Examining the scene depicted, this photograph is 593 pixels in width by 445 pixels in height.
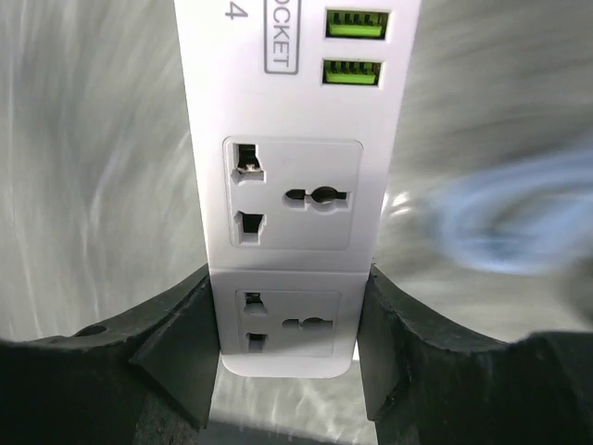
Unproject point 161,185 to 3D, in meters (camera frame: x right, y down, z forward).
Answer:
(-0.128, -0.031, 0.327)

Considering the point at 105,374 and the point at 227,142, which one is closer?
the point at 105,374

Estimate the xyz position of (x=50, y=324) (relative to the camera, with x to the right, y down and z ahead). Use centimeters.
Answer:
(-35.7, 14.5, 50.7)

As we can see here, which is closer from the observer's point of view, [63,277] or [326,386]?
[326,386]

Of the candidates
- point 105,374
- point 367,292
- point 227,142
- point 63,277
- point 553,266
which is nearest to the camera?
point 105,374

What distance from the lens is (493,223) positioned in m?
0.23

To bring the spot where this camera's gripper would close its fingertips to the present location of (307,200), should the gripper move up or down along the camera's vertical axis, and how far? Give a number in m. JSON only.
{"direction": "up", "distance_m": 0.024}

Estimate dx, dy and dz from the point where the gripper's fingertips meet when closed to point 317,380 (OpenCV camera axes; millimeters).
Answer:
(18, 129, 185)

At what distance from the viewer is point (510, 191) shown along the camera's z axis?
0.705 ft

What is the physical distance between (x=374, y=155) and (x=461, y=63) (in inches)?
6.03

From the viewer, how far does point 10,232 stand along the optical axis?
0.46m

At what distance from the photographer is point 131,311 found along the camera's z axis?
0.09 meters

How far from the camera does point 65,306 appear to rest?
47.2 centimetres

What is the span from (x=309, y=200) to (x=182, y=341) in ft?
0.16

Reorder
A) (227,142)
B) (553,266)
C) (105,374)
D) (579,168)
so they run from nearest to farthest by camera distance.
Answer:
(105,374)
(227,142)
(579,168)
(553,266)

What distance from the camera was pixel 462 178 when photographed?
22.3cm

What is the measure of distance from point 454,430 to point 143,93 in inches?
12.61

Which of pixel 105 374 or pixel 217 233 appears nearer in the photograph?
pixel 105 374

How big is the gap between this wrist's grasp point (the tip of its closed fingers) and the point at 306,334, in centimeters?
3.3

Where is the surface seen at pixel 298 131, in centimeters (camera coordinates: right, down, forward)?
(-0.1, -2.0, 8.3)

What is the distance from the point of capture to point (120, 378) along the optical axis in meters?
0.06

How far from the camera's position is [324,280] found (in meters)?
0.11

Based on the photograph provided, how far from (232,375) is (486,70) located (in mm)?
353

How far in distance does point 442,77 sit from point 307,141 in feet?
0.53

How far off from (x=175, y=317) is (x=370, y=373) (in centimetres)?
5.9

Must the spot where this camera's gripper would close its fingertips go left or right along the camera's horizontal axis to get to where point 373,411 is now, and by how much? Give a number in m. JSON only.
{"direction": "right", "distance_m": 0.025}

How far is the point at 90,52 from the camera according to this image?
306mm
